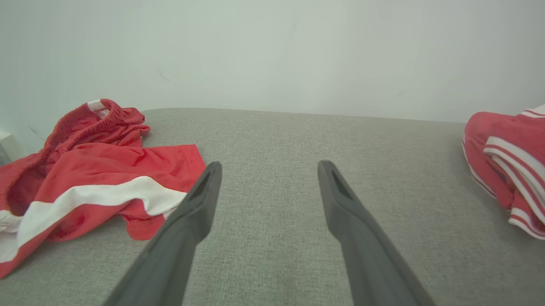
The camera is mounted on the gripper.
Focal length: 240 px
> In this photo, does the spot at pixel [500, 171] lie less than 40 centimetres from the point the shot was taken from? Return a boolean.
true
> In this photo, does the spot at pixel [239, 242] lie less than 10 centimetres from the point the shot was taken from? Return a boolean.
false
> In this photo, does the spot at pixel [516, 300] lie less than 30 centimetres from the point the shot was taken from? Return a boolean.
true
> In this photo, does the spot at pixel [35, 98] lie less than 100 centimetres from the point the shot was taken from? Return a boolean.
true
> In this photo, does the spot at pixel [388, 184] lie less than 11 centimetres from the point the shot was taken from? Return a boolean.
false
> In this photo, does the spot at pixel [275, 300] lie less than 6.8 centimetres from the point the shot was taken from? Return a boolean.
false
